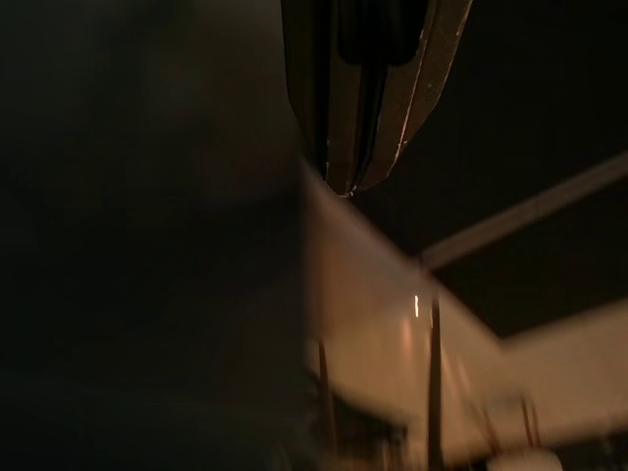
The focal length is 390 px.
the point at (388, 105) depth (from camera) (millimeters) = 75
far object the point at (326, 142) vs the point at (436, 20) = point at (326, 142)
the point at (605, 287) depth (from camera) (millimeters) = 844
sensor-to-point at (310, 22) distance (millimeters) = 65
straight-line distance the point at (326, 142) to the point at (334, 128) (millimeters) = 5
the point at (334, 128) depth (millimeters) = 81
